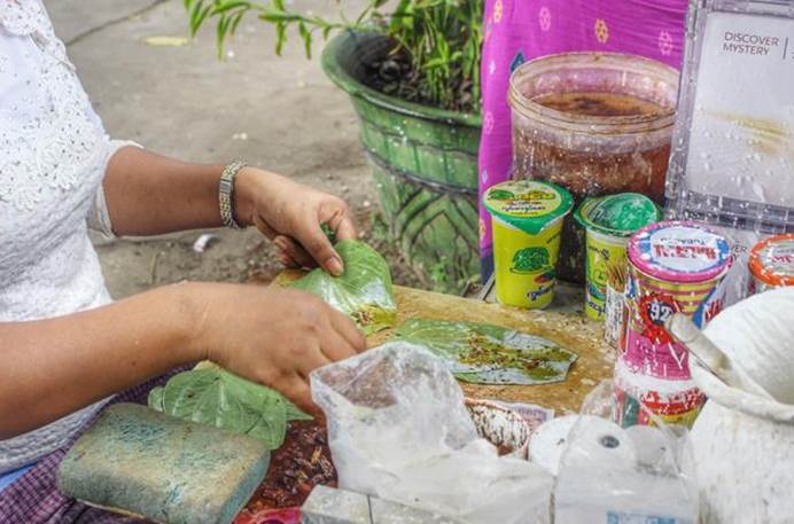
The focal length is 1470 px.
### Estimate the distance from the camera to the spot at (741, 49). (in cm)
Depth: 113.1 centimeters.

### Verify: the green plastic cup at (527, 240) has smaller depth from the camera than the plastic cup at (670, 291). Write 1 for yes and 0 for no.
0

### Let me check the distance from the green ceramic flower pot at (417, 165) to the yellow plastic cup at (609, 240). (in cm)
It comes to 85.2 centimeters.

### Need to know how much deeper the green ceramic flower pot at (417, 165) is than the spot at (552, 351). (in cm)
82.3 centimeters, approximately.

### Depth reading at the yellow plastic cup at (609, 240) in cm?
Looks like 120.0 centimeters.

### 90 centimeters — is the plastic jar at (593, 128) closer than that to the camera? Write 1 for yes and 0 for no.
0

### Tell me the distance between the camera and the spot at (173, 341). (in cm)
Close to 108.1 centimeters.

